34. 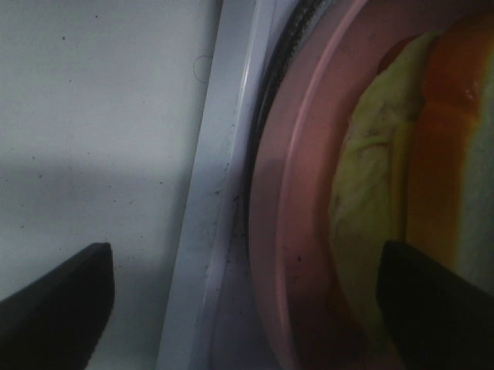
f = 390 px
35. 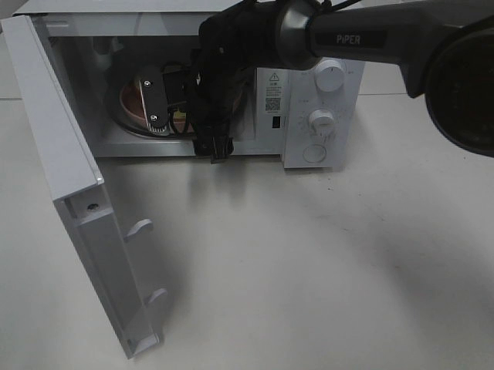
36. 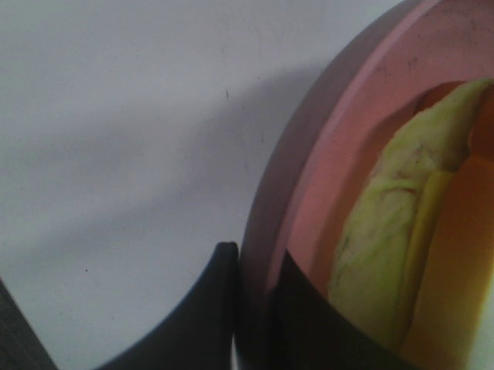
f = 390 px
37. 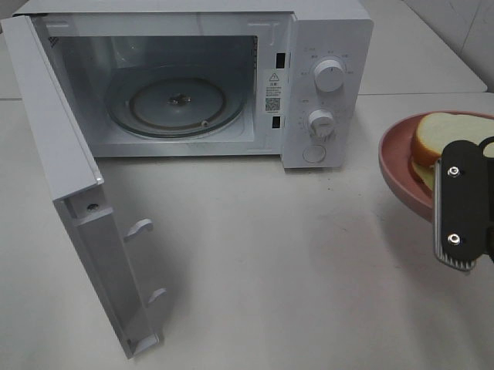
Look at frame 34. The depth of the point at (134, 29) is 17.3 centimeters.
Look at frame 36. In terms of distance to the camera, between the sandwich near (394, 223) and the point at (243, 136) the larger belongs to the point at (243, 136).
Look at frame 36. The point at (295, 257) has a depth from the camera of 12.9 centimeters.
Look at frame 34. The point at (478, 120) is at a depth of 13.3 centimeters.
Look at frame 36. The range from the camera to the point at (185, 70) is 24.3 centimeters.
